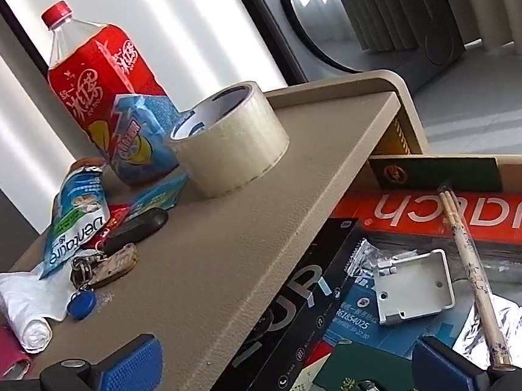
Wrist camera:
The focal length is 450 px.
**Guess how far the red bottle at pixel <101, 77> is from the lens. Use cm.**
38.6 centimetres.

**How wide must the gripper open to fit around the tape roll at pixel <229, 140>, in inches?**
3.3 inches.

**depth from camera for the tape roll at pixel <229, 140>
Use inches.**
13.1 inches.

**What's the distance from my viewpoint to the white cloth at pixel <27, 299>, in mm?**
345 millimetres.

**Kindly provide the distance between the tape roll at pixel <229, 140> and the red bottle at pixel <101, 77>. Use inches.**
6.4 inches.

